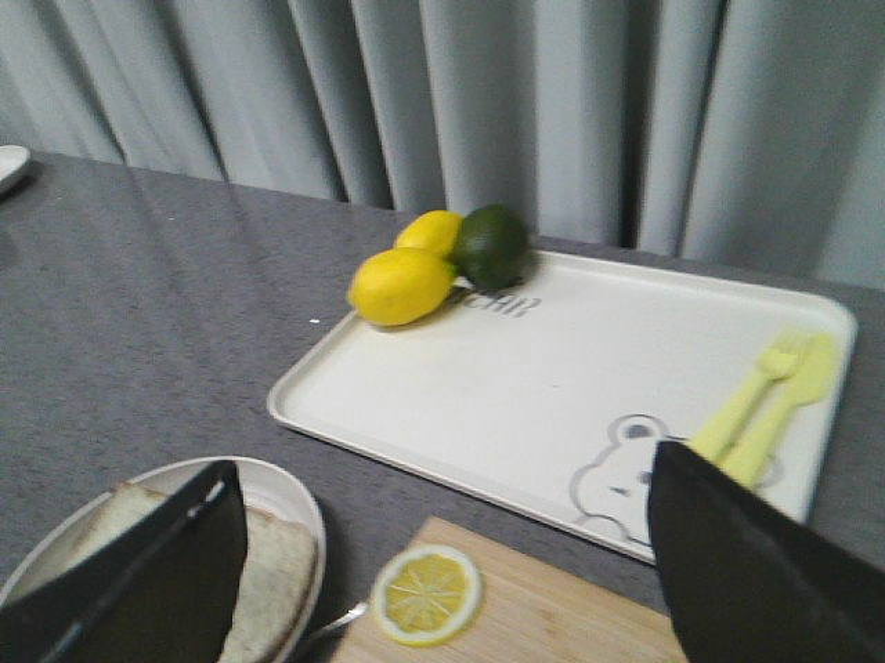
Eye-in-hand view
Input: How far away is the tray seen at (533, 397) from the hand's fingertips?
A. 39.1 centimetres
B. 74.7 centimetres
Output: A. 39.1 centimetres
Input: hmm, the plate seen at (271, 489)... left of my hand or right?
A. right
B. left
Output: B. left
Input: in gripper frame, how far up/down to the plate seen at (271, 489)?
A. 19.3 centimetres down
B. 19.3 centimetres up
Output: A. 19.3 centimetres down
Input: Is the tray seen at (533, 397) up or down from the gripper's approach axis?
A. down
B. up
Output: A. down
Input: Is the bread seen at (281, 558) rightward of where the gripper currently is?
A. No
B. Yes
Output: A. No
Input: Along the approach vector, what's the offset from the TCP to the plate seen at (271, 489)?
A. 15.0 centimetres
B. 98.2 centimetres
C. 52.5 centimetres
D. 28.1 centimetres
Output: D. 28.1 centimetres
